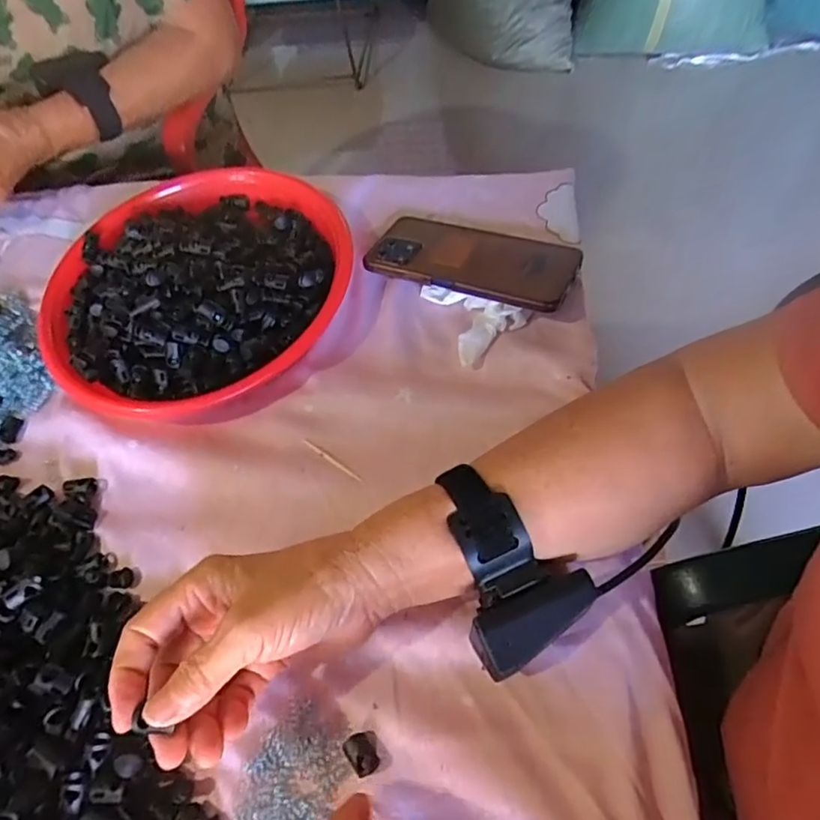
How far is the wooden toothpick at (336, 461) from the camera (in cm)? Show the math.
Edge pixels: (304, 440), (361, 480)
Real size parallel to the image plane ≈ 4.8 cm
Apparent size = sqrt((361 - 304)^2 + (480 - 440)^2) = 70 px
Focal length ≈ 560 px
Distance from the camera = focal length * real size / apparent size = 560 * 4.8 / 70 = 38.4 cm
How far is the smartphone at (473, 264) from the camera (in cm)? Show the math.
Edge pixels: (371, 246), (573, 283)
Real size parallel to the image plane ≈ 16.5 cm
Apparent size = sqrt((573 - 371)^2 + (283 - 246)^2) = 205 px
Distance from the camera = focal length * real size / apparent size = 560 * 16.5 / 205 = 45.1 cm
